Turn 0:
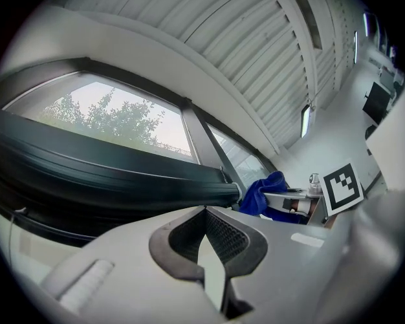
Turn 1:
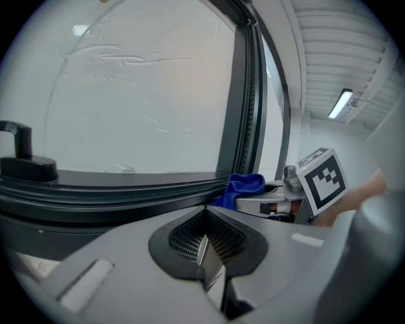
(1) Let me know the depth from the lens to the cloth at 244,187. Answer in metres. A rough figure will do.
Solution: It's 0.17 meters away.
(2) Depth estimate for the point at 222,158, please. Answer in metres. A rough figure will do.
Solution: 0.29 meters from the camera.
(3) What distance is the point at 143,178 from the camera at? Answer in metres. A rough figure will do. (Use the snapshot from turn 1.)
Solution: The point at 143,178 sits about 0.14 meters away.
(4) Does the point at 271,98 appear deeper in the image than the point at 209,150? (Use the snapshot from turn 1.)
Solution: Yep.
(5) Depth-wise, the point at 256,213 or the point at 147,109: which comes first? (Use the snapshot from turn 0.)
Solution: The point at 256,213.
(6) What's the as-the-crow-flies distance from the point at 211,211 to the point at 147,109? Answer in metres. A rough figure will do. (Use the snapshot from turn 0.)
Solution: Close to 0.73 meters.
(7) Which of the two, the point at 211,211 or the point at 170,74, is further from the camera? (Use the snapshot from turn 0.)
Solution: The point at 170,74, by depth.
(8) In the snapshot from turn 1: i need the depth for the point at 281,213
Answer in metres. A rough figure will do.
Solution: 0.11 meters.
